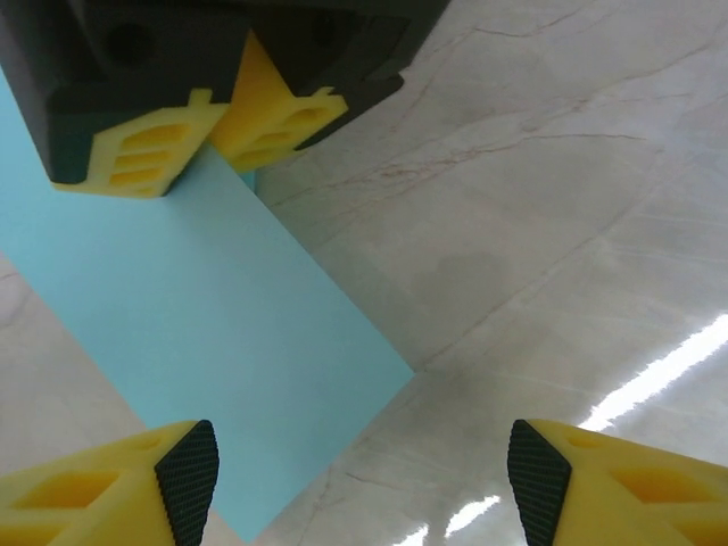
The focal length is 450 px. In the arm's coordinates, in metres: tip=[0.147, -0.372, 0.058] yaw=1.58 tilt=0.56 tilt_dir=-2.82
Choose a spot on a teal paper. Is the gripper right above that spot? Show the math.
Teal paper: at (170, 307)
Going straight down, the gripper lands at: (375, 420)
Offset right in the picture ≈ -0.056 m
Offset up in the picture ≈ 0.029 m
Picture right, in the arm's axes = (cos(yaw), sin(yaw)) = (cos(1.58), sin(1.58)) = (-0.009, 1.000)
Picture up, in the arm's axes = (-sin(yaw), cos(yaw)) = (-1.000, -0.009)
Move = offset right × picture right + offset up × picture up = -0.056 × (-0.009, 1.000) + 0.029 × (-1.000, -0.009) = (-0.028, -0.056) m
New position = tip + move = (0.147, -0.372) + (-0.028, -0.056) = (0.119, -0.428) m
Length of the move = √((-0.028)² + (-0.056)²) = 0.063 m
Lined up (within 0.02 m)? 0.063 ≥ 0.02, so no
